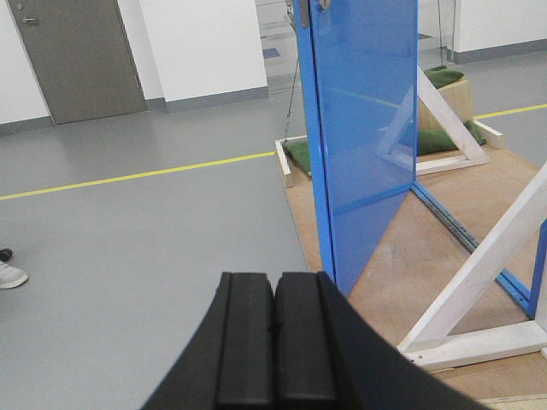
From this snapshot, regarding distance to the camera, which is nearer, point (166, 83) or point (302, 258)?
point (302, 258)

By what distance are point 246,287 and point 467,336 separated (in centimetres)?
121.5

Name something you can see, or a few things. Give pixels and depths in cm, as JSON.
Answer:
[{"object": "blue door", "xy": [364, 128], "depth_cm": 133.5}]

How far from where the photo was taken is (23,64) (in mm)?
3957

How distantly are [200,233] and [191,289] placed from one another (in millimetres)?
395

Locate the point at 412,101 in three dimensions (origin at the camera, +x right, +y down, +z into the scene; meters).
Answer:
(0.596, -0.385, 1.814)

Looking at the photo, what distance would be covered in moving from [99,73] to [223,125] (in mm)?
1509

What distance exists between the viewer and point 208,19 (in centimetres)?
368.3

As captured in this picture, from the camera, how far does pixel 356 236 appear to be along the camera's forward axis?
139.8 centimetres

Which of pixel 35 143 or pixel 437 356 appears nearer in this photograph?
pixel 437 356

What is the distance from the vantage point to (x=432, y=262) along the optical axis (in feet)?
4.94

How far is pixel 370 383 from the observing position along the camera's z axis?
7.4cm

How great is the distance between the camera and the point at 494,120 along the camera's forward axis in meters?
2.69

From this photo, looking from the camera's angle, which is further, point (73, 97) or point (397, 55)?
point (73, 97)

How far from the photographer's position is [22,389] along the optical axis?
4.238 ft

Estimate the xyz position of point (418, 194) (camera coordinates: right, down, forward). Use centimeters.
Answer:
(66.1, 1.5, 192.6)

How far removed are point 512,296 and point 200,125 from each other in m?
2.75

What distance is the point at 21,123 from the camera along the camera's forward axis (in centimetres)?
418.3
